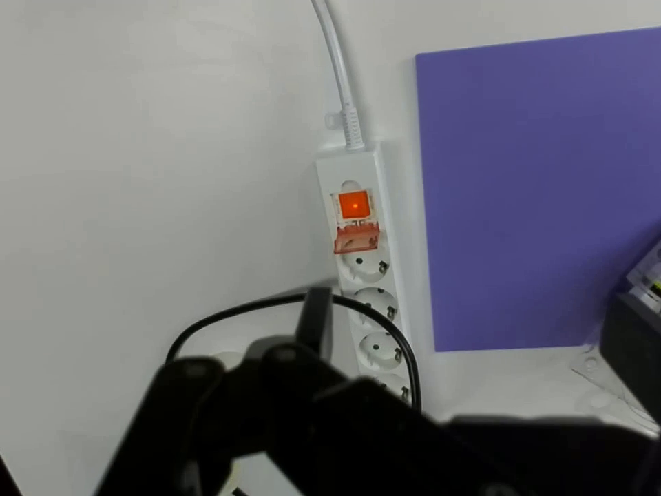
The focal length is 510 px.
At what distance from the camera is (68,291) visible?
0.494 metres

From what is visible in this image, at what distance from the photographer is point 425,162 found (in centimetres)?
39.4

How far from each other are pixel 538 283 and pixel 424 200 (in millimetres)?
123

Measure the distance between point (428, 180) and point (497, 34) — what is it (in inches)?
4.58

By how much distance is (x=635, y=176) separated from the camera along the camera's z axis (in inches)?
14.60

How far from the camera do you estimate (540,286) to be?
41.9 centimetres

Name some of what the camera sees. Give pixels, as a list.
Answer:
- clear red cover (356,239)

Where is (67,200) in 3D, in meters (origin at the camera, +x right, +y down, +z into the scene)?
(-0.224, -0.041, 0.456)

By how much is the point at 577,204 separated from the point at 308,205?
217 mm

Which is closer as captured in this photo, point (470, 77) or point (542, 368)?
point (470, 77)

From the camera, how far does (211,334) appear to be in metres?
0.489

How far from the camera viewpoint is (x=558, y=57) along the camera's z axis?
1.143 feet

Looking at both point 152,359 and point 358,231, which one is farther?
point 152,359

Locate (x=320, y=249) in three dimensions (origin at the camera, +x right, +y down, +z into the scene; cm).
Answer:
(-0.8, 0.1, 43.7)

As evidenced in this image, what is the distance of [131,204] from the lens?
0.448 meters

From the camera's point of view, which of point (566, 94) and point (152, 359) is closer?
point (566, 94)

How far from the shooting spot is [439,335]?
0.455 metres

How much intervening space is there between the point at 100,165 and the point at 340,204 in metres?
0.209
